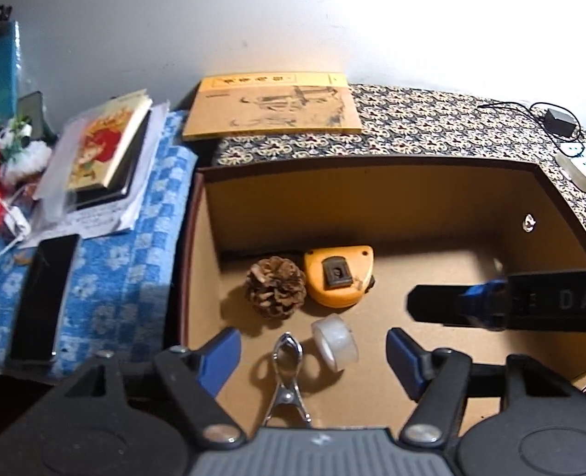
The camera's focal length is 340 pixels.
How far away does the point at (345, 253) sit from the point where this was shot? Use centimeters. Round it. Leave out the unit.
31
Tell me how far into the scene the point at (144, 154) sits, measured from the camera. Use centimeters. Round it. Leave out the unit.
45
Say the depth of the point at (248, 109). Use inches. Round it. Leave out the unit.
19
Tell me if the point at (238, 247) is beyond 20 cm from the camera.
Yes.
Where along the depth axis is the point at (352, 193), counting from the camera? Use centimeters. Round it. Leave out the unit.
28
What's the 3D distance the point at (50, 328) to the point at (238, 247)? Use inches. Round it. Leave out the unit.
9
